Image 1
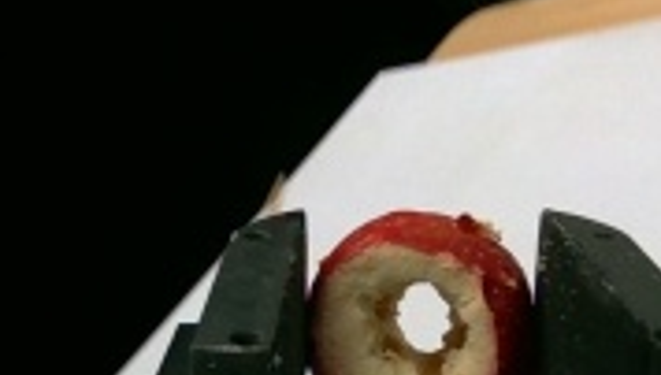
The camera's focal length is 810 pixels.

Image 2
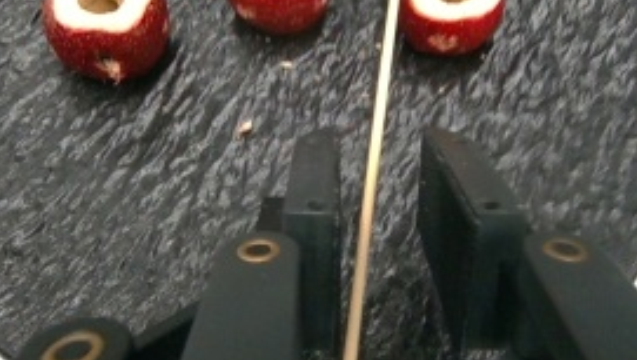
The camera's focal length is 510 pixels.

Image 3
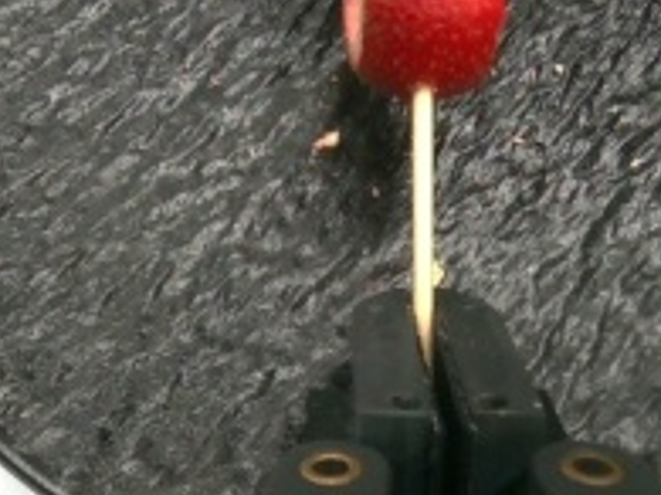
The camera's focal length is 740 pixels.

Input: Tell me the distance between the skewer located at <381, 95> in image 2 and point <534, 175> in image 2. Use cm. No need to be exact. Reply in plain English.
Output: Somewhere around 4 centimetres.
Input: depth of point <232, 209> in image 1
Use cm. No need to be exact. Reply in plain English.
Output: Estimated at 148 centimetres.
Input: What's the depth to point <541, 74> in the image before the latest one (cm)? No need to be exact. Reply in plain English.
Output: Its depth is about 14 centimetres.
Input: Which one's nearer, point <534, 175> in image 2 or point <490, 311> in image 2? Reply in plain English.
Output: Point <490, 311> in image 2 is the nearer one.
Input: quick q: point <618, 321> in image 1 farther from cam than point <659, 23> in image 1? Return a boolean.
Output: False
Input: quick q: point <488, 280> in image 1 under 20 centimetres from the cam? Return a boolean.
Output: True
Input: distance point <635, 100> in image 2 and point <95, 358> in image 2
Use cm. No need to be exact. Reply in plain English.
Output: Roughly 14 centimetres.
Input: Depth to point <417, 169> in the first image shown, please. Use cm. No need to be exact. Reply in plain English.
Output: 47 centimetres from the camera.
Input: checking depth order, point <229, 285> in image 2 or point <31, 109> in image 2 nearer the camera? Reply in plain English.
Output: Point <229, 285> in image 2 is closest.
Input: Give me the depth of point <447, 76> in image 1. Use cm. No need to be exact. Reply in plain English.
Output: About 55 centimetres.
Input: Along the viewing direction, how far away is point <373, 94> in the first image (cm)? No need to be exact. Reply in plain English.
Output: 62 centimetres, roughly.
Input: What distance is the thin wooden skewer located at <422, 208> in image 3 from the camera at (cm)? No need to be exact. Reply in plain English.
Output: I'd say 9 centimetres.
